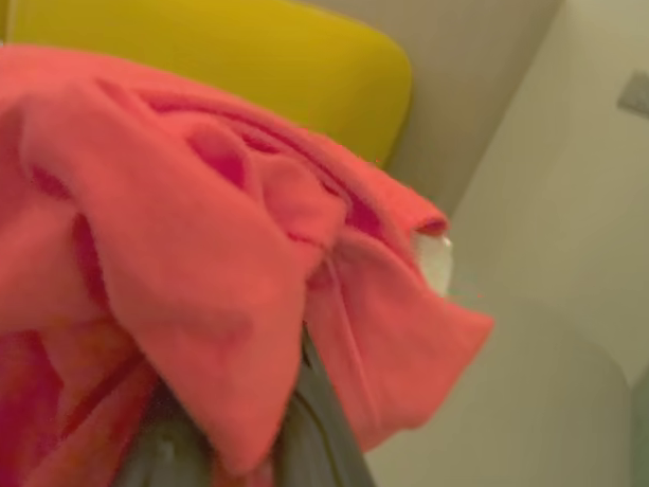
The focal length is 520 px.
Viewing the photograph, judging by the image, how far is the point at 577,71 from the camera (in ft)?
3.814

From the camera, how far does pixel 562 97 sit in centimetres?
117.2

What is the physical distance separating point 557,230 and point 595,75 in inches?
13.03

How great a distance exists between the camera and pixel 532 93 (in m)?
1.201

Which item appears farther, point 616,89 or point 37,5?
point 37,5

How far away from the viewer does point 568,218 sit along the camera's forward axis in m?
1.228

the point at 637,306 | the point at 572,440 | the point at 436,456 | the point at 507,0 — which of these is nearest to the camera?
the point at 436,456

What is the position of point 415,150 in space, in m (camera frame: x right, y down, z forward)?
(0.194, -0.200, 1.176)

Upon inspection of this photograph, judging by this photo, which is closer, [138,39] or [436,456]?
[436,456]

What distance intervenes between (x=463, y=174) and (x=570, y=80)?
0.289m

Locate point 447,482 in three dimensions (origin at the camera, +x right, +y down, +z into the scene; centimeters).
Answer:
(10.2, 20.3, 48.7)

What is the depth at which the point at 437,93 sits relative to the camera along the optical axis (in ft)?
3.715

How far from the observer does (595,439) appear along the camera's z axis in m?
0.653

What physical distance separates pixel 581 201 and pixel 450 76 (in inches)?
15.40

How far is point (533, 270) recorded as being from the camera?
127.9 centimetres

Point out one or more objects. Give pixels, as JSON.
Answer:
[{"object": "clothing", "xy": [39, 247]}]

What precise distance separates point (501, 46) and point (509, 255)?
475mm

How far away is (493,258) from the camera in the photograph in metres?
1.313
